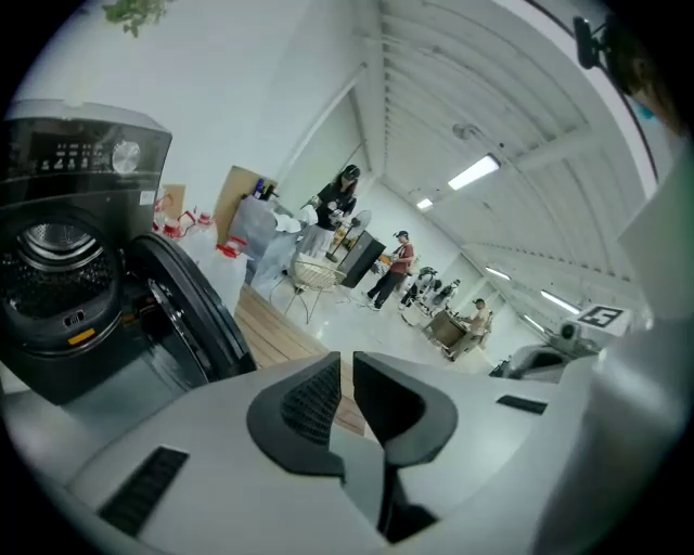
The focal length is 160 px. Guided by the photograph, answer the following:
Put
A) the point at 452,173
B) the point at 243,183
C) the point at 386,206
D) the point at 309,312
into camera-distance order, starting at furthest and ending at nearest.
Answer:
1. the point at 386,206
2. the point at 452,173
3. the point at 309,312
4. the point at 243,183

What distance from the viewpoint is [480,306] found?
3197 mm

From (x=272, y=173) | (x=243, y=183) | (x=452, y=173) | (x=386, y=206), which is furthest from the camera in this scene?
(x=386, y=206)

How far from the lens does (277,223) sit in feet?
4.068

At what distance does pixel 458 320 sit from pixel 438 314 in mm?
528

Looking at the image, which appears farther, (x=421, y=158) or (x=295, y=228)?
(x=421, y=158)

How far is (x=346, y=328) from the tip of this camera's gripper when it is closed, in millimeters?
2046

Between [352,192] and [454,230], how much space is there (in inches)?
162.12

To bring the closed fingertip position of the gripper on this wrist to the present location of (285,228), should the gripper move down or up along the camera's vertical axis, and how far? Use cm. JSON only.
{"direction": "up", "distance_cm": 46.8}

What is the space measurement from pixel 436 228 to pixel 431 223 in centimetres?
21.3

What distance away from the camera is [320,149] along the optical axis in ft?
6.586

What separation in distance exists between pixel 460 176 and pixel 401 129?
4.494ft

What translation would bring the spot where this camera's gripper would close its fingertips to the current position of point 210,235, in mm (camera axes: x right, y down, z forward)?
(-837, -295, 699)

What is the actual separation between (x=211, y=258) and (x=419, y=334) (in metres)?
3.799

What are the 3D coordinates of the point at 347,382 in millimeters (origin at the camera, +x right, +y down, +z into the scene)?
(-2, 842, 1158)

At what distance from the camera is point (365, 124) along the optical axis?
229.4 centimetres

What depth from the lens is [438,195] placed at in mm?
3590

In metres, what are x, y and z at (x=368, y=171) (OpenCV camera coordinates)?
(0.596, -3.052, 4.319)

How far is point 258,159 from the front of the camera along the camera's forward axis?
1.160 meters

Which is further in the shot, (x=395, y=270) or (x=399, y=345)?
(x=395, y=270)

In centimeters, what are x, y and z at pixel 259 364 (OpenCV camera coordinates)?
(-53.2, 54.0, 84.9)

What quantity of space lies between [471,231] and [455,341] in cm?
295.3

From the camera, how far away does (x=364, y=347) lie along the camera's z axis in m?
1.975

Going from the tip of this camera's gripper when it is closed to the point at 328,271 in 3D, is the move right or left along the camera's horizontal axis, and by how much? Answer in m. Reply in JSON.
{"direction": "left", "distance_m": 0.190}

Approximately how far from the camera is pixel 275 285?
1844 millimetres

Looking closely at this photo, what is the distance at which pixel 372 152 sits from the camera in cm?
337.9

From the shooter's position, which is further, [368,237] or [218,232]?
[368,237]
